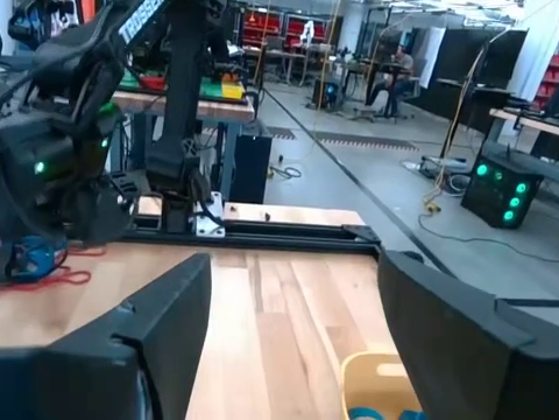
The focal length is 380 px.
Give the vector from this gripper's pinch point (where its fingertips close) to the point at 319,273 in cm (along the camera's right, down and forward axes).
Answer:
(6.3, 8.8, 53.1)

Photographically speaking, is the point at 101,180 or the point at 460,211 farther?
the point at 460,211

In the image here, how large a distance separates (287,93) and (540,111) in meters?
3.137

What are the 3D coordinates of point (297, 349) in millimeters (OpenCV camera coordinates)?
(22, 174, 477)

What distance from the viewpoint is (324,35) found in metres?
5.041

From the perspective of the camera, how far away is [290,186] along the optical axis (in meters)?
3.331

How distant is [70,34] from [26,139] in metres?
0.119

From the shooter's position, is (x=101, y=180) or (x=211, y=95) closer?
(x=101, y=180)

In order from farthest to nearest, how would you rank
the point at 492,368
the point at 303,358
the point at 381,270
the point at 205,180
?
the point at 205,180 → the point at 303,358 → the point at 381,270 → the point at 492,368

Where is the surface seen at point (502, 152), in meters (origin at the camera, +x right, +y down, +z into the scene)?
(1.976, -0.513, 3.474)

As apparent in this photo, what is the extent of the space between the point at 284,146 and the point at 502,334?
14.683 ft

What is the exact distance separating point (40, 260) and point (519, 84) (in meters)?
4.864

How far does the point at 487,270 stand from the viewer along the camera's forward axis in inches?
99.81

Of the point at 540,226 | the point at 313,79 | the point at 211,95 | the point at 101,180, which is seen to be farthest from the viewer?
the point at 313,79

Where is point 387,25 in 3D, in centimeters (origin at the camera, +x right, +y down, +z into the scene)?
(137.9, -237.7, 492.3)

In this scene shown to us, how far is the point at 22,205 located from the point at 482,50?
4.325 metres

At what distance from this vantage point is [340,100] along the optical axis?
5.485m

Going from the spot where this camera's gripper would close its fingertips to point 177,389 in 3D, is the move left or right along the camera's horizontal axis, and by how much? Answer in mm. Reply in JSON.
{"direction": "left", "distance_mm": 24}

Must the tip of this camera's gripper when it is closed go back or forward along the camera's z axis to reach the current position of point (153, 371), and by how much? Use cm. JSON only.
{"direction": "back", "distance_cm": 4.7}

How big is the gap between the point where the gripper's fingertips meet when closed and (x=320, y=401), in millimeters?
359

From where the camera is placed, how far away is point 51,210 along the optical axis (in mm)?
406

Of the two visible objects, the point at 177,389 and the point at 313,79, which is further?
the point at 313,79

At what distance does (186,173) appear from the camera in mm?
593

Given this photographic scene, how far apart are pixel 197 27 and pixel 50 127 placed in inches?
10.51

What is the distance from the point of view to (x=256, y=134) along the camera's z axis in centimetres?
254.4

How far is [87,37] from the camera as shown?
1.197 ft

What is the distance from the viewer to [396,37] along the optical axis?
4.972 meters
